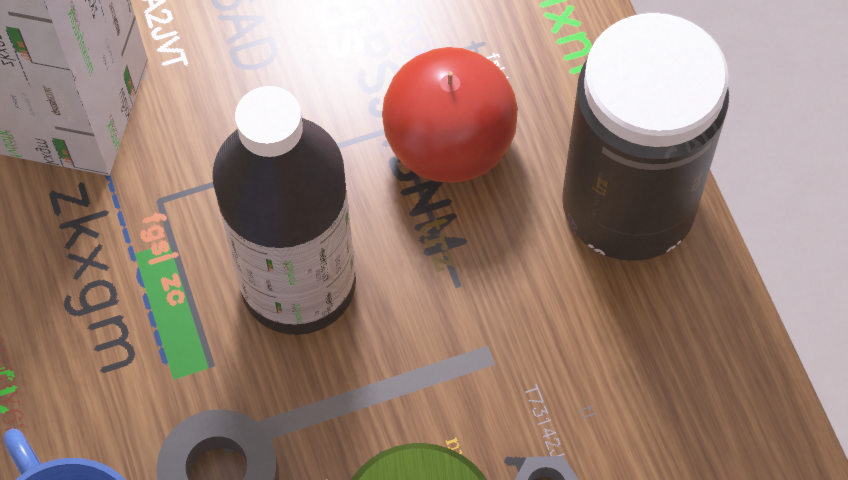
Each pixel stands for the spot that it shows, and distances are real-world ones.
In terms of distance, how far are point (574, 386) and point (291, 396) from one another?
0.500 feet

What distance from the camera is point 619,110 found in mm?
849

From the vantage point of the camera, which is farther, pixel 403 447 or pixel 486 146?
pixel 486 146

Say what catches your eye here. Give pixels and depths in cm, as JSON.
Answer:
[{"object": "bottle", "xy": [285, 214], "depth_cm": 83.3}]

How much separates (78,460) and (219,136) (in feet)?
0.80

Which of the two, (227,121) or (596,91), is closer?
(596,91)

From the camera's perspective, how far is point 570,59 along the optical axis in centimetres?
103.0

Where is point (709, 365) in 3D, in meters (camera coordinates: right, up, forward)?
(0.154, -0.068, 0.947)

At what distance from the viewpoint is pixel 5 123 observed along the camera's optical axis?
967 millimetres

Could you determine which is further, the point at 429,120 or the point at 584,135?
the point at 429,120

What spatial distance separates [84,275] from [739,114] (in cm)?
126.3

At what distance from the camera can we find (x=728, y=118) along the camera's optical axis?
6.850ft

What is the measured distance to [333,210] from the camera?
0.85 metres

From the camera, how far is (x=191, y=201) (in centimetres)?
99.2

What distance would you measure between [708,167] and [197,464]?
12.20 inches

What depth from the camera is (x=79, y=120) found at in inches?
37.14

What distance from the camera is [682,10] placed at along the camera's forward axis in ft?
7.07

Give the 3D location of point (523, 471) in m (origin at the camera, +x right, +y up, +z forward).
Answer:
(0.051, -0.120, 0.904)
